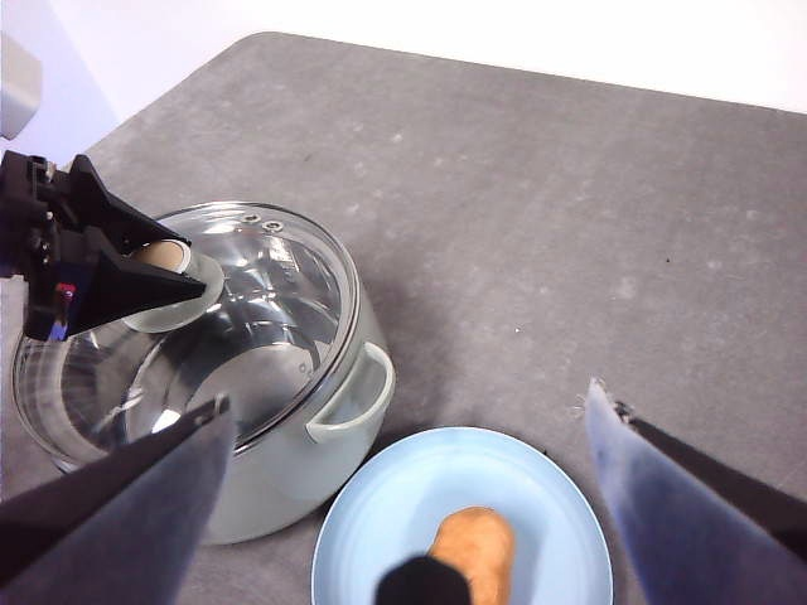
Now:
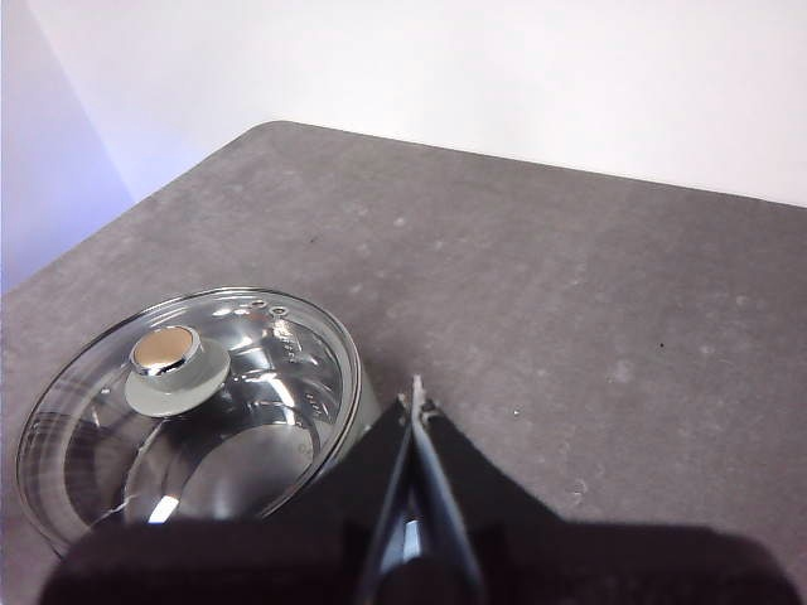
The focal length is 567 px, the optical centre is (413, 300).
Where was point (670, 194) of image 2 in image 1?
[682, 105]
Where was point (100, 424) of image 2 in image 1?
[98, 343]
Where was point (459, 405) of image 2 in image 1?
[459, 324]
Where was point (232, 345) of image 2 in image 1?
[227, 265]
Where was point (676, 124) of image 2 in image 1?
[691, 27]
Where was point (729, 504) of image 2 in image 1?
[730, 416]
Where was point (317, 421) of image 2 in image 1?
[316, 341]
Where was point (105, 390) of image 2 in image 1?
hidden
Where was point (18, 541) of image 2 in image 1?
[23, 460]
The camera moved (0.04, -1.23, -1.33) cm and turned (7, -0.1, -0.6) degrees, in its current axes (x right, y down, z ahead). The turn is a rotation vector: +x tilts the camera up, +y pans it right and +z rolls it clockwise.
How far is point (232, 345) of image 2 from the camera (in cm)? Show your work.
Match in image 1: (227, 265)
Lens distortion: small
Without the rotation = (227, 265) rotated by (-7, 0.1, 0.6) degrees = (228, 332)
Parallax in y = 332 - 345 = -13 px
Pixels from centre = 332 - 300 = 32 px
Depth = (focal length * move down - pixels from centre * move ahead) / parallax = (567 * (-1.23) - 32 * (-1.33)) / (-13) = (-697.41 - (-42.56)) / (-13) = -654.85 / (-13) = 50.4 cm
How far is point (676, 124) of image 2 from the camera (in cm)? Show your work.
Match in image 1: (691, 27)
Lens distortion: small
Without the rotation = (691, 27) rotated by (-7, 0.1, 0.6) degrees = (681, 111)
Parallax in y = 111 - 124 = -13 px
Pixels from centre = 111 - 300 = -189 px
Depth = (focal length * move down - pixels from centre * move ahead) / parallax = (567 * (-1.23) - (-189) * (-1.33)) / (-13) = (-697.41 - 251.37) / (-13) = -948.78 / (-13) = 73.0 cm
